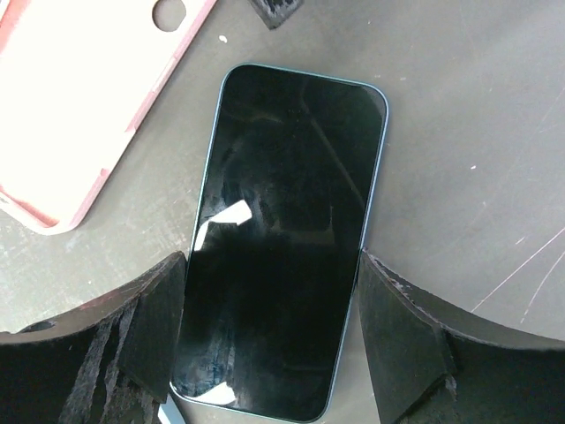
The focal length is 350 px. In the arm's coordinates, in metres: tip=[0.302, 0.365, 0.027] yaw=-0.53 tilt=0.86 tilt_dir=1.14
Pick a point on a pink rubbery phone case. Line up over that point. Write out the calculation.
Pink rubbery phone case: pixel (86, 66)
Going straight down, the gripper lands at: (274, 261)
Offset right in the picture ≈ -0.090 m
Offset up in the picture ≈ 0.089 m
Picture right, in the arm's axes = (cos(yaw), sin(yaw)) = (cos(-0.53), sin(-0.53)) = (0.863, -0.506)
Picture up, in the arm's axes = (-sin(yaw), cos(yaw)) = (0.506, 0.863)
Move = offset right * picture right + offset up * picture up = -0.090 * (0.863, -0.506) + 0.089 * (0.506, 0.863) = (-0.033, 0.122) m
New position = tip + move = (0.302, 0.365) + (-0.033, 0.122) = (0.269, 0.487) m
Length of the move = sqrt((-0.033)^2 + 0.122^2) = 0.126 m
Lined up before the move (within 0.02 m)? 0.126 >= 0.02, so no
